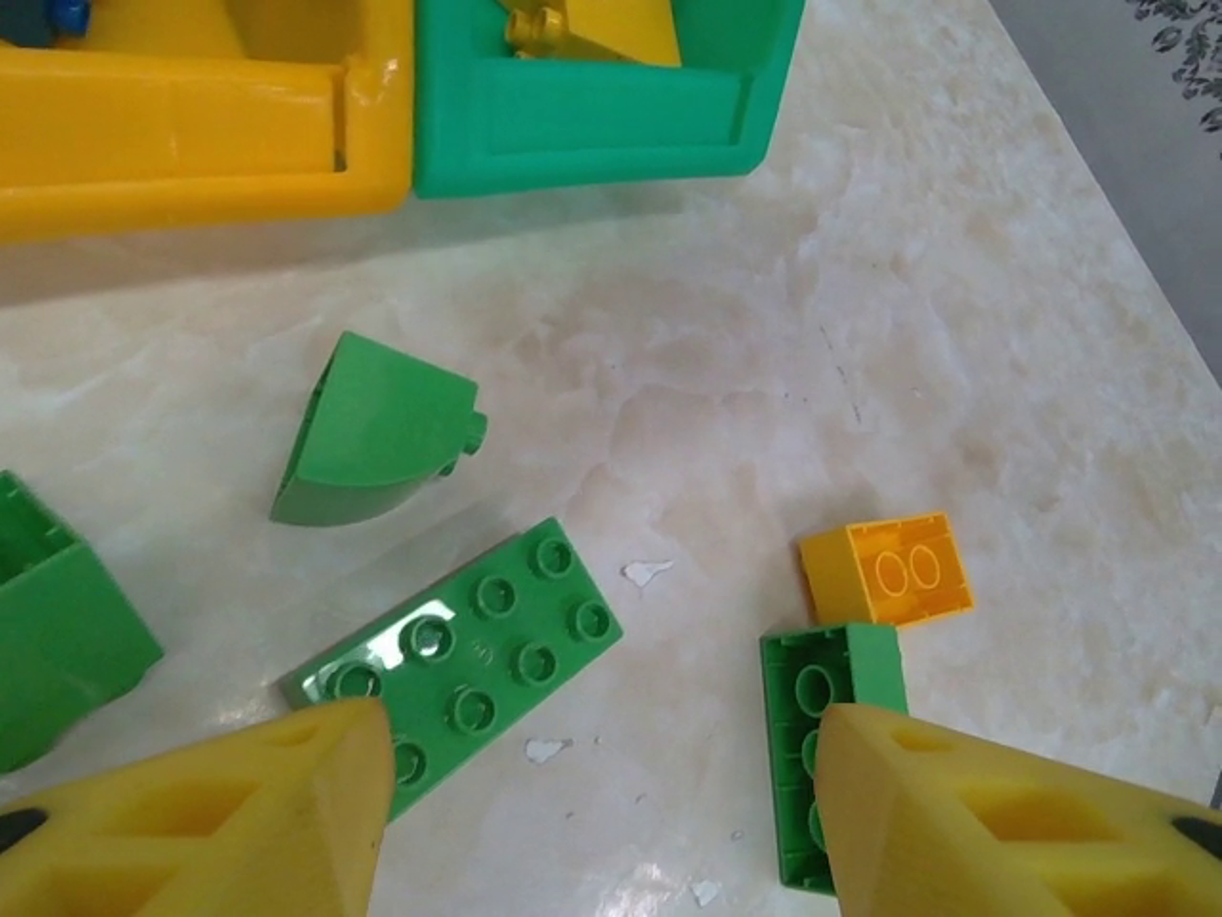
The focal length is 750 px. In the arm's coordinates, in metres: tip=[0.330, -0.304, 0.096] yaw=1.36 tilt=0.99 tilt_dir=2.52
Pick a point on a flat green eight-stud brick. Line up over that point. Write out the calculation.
Flat green eight-stud brick: pixel (470, 652)
Spot straight below the gripper: (438, 755)
Offset right in the image ≈ 0.005 m
Offset up in the image ≈ 0.019 m
Image right, in the arm's axes = (cos(yaw), sin(yaw)) = (cos(1.36), sin(1.36)) = (0.209, 0.978)
Image up, in the arm's axes = (-sin(yaw), cos(yaw)) = (-0.978, 0.209)
Move = offset right * image right + offset up * image up = 0.005 * (0.209, 0.978) + 0.019 * (-0.978, 0.209) = (-0.018, 0.009) m
Goal = tip + move = (0.330, -0.304) + (-0.018, 0.009) = (0.312, -0.295) m
Length of the move = sqrt((-0.018)^2 + 0.009^2) = 0.02012 m
Lined up before moving (within 0.02 m)? 0.02012 >= 0.02, so no
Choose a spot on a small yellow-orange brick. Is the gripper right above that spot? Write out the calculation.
Small yellow-orange brick: pixel (890, 572)
Spot straight below the gripper: (438, 755)
Offset right in the image ≈ 0.132 m
Offset up in the image ≈ 0.055 m
Image right, in the arm's axes = (cos(yaw), sin(yaw)) = (cos(1.36), sin(1.36)) = (0.209, 0.978)
Image up, in the arm's axes = (-sin(yaw), cos(yaw)) = (-0.978, 0.209)
Move = offset right * image right + offset up * image up = 0.132 * (0.209, 0.978) + 0.055 * (-0.978, 0.209) = (-0.026, 0.141) m
Goal = tip + move = (0.330, -0.304) + (-0.026, 0.141) = (0.304, -0.163) m
Length of the move = sqrt((-0.026)^2 + 0.141^2) = 0.143 m
Lined up (within 0.02 m)? 0.143 >= 0.02, so no
